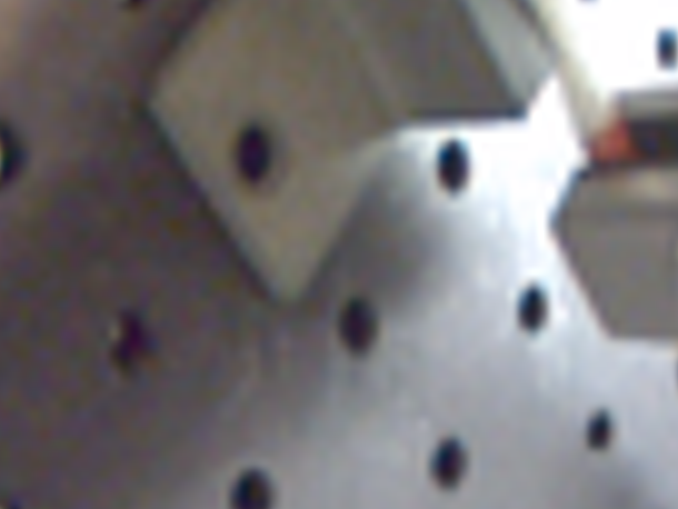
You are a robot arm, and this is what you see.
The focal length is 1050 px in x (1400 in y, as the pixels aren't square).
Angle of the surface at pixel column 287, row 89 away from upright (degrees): 89
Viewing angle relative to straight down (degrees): 34
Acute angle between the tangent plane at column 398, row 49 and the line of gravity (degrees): 0
